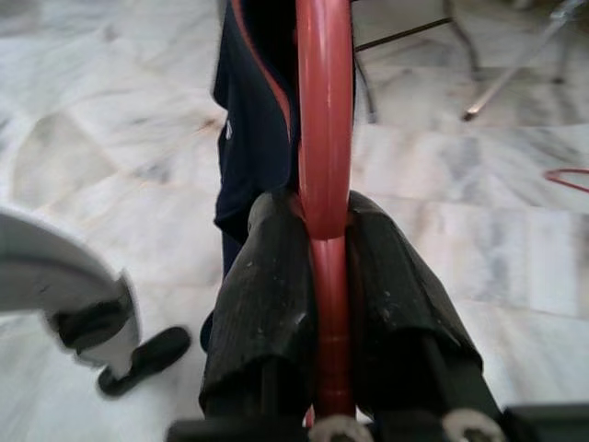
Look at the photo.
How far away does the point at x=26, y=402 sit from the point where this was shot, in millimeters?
Somewhere near 734 millimeters.
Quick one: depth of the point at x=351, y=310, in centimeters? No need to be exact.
7 centimeters, roughly.
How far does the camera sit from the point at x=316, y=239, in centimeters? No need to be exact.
About 7 centimeters from the camera.
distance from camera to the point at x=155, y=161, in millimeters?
It's 1065 millimeters away.
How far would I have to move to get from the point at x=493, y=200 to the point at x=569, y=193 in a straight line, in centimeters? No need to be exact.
22 centimeters
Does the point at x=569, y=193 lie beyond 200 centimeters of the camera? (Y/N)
N
